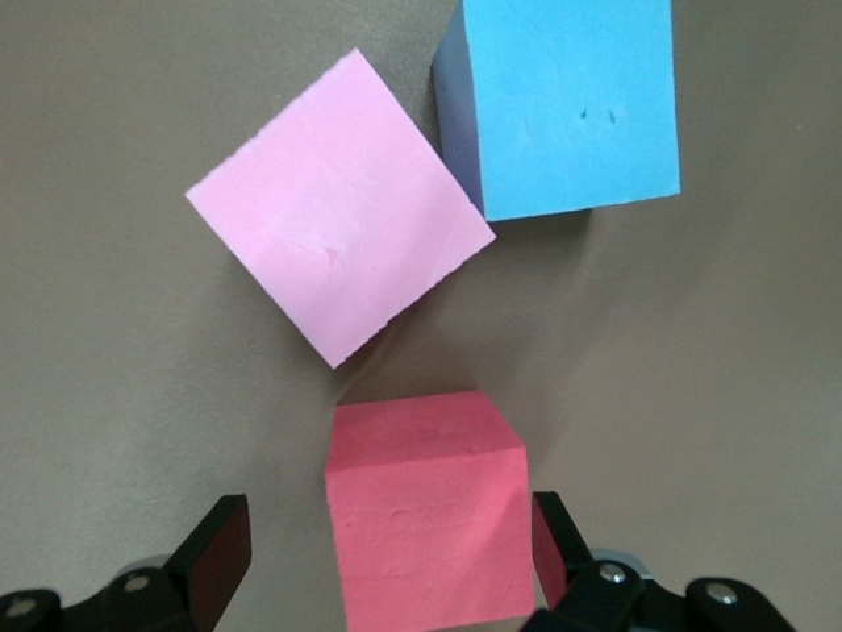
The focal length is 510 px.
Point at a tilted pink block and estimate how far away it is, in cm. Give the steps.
Location: (340, 221)
Edge pixels: (270, 121), (414, 300)
Size in pixels = √((414 - 270)² + (300 - 121)²) = 230 px
Physical size ≈ 6.1 cm
Distance = focal length · physical size / size in pixels = 510 · 6.1 / 230 = 13.5 cm
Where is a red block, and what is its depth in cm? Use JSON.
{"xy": [428, 508], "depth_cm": 15.7}
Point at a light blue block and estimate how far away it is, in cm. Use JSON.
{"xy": [558, 105], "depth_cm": 13.9}
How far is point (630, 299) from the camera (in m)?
0.214
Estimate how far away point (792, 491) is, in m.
0.240
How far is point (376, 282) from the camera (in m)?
0.141
